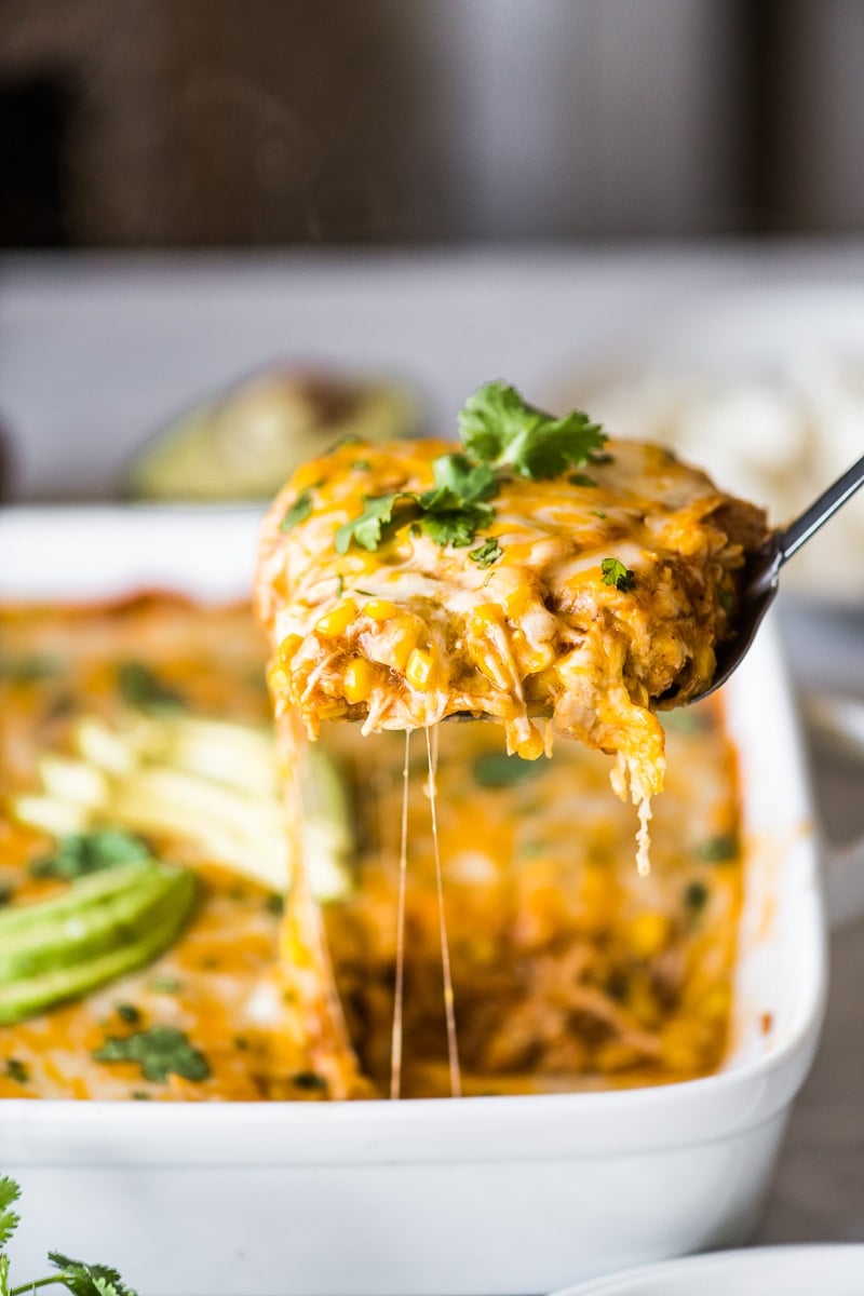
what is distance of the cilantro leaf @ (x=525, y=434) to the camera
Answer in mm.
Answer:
Estimated at 445 mm.
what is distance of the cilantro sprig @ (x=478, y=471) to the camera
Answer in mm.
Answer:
Estimated at 436 mm.
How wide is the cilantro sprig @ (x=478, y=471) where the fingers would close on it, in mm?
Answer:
I'd put it at 28 mm.
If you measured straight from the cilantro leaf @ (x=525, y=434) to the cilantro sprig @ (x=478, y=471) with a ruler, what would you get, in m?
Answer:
approx 0.015 m
